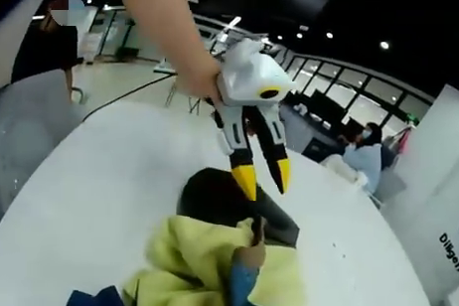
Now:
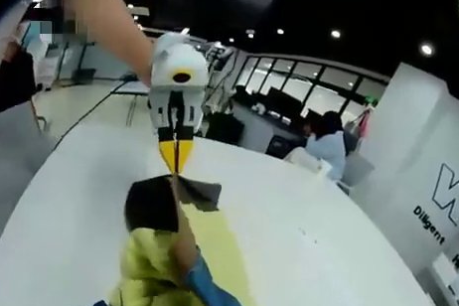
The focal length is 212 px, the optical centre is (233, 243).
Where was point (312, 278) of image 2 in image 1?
[336, 296]
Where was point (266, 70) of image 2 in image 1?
[312, 72]
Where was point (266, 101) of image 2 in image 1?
[309, 103]
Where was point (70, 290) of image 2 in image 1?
[81, 272]
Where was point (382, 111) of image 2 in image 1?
[422, 131]
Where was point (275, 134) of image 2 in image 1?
[314, 137]
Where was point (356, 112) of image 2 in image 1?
[396, 128]
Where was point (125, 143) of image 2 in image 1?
[162, 125]
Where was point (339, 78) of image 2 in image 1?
[383, 91]
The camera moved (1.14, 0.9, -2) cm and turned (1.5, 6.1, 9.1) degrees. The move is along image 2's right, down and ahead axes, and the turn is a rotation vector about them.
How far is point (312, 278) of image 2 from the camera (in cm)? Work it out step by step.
Same point in image 1: (336, 296)
Lens distortion: too large to triangulate
Estimated depth ~ 36.4 cm
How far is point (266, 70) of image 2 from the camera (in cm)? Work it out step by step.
Same point in image 1: (312, 72)
Lens distortion: too large to triangulate
Estimated depth ~ 442.2 cm
